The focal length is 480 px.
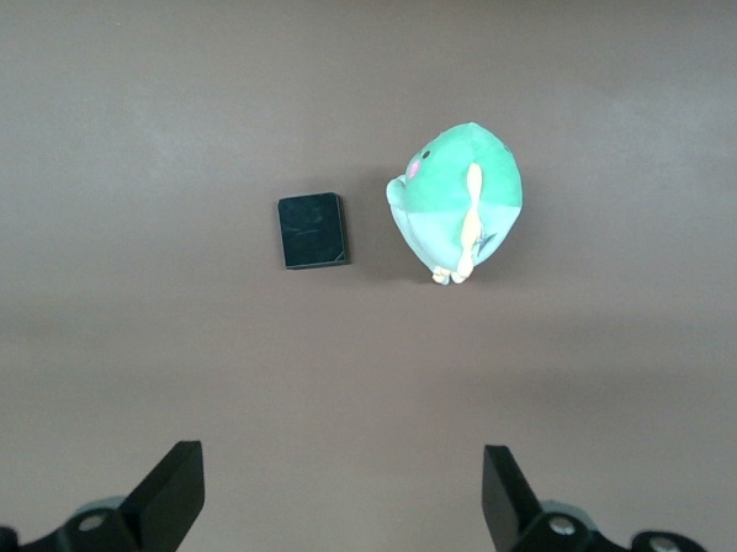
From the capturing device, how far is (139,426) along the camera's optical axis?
0.616m

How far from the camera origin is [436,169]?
398 millimetres

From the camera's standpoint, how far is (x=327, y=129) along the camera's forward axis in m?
0.558

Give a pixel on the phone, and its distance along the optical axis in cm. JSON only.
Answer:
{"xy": [312, 229], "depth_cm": 56.2}

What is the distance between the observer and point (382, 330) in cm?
58.8

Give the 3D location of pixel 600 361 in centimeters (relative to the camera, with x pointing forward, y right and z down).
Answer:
(58.3, 28.9, 10.7)

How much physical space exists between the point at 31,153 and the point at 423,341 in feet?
1.709

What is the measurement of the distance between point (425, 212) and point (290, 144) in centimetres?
23.2

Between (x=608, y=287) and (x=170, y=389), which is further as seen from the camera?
(x=170, y=389)

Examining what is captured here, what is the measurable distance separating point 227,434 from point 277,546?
17.1 centimetres

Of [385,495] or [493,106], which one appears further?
[385,495]

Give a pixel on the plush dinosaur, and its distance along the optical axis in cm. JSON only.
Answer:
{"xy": [456, 201], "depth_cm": 38.8}

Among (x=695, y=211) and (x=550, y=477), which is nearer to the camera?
(x=695, y=211)

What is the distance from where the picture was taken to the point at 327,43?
0.544m

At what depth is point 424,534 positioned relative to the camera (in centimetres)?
62.3

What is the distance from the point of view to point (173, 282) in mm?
589

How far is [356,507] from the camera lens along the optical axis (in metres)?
0.622

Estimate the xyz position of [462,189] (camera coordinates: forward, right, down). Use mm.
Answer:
(385, 76, -70)

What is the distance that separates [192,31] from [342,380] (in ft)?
1.461
